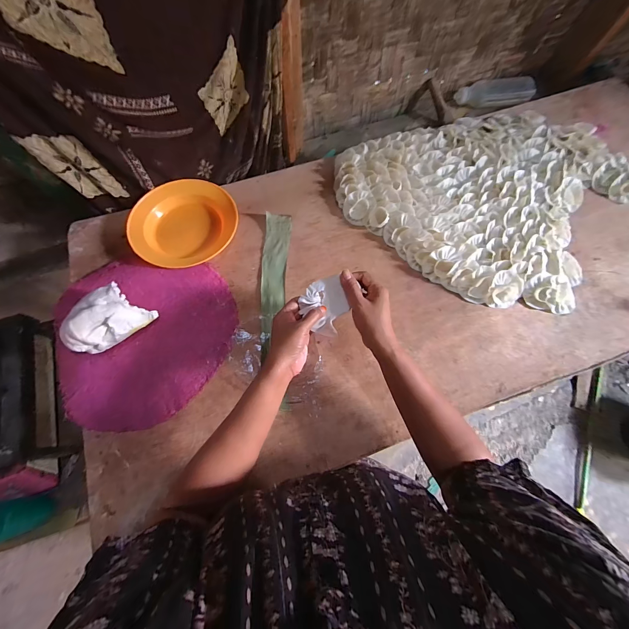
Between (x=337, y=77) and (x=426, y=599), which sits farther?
(x=337, y=77)

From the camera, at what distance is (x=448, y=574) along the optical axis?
0.711ft

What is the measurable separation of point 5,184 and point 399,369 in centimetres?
89.5

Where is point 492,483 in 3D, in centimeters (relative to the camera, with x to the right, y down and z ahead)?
(19.1, 18.1, 31.5)

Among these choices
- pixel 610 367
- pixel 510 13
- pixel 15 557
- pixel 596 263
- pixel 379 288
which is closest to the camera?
pixel 379 288

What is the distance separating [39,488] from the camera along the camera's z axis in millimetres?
621

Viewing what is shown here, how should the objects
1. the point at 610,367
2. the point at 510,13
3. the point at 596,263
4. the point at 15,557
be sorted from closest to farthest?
the point at 596,263 → the point at 510,13 → the point at 15,557 → the point at 610,367

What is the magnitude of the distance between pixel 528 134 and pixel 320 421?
81.6 cm

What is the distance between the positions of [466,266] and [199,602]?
606 millimetres

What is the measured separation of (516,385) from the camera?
1.773ft

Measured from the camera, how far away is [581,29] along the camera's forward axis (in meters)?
0.77

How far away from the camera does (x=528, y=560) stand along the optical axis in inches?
8.03

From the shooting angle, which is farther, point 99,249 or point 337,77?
point 337,77

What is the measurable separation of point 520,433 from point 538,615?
1.51 meters

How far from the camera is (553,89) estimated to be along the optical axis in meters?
0.88

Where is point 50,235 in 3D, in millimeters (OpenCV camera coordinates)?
(-656, -197, 731)

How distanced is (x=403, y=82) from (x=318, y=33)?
290 millimetres

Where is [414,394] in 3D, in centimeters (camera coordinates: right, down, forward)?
(14.5, 11.7, 43.0)

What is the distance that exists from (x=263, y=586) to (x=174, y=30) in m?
0.69

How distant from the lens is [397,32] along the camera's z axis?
2.254 feet

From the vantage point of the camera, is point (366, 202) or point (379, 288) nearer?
point (379, 288)

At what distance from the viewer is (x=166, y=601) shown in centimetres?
19.5

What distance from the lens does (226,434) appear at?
0.38 meters
